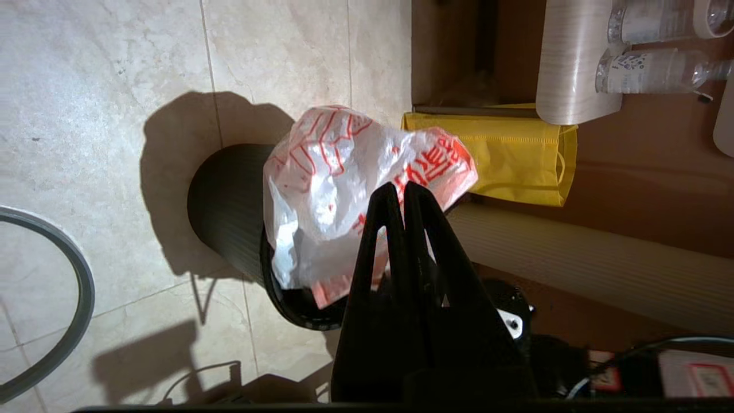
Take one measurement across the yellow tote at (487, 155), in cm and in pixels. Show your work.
Real size ≈ 18.9 cm
Edges: (483, 196), (492, 115)
Apparent size = √((492 - 483)² + (196 - 115)²) = 81 px
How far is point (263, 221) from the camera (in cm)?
40.9
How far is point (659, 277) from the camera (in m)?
0.717
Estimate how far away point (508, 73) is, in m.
1.099
